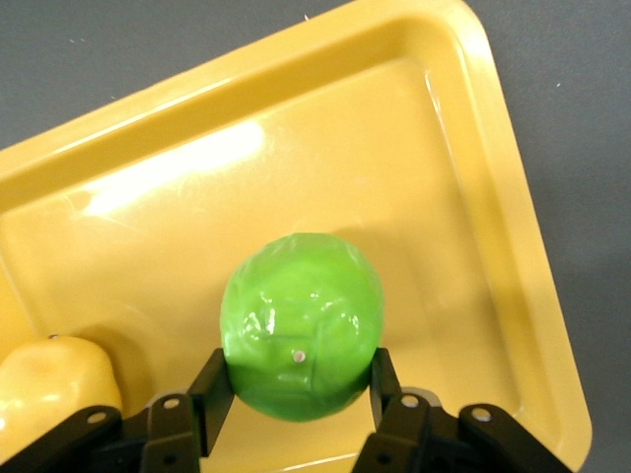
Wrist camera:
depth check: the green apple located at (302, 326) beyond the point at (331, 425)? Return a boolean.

false

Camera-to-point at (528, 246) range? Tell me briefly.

7.2 inches or so.

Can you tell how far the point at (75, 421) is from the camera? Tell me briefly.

Estimated at 4.1 inches.

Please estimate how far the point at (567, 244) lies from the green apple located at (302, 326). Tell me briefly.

6.5 inches or so.

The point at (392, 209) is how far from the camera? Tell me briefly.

It's about 8.3 inches away.

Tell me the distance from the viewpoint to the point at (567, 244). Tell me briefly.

It's 8.2 inches away.

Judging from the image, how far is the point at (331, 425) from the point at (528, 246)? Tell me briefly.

It's about 6.1 inches.

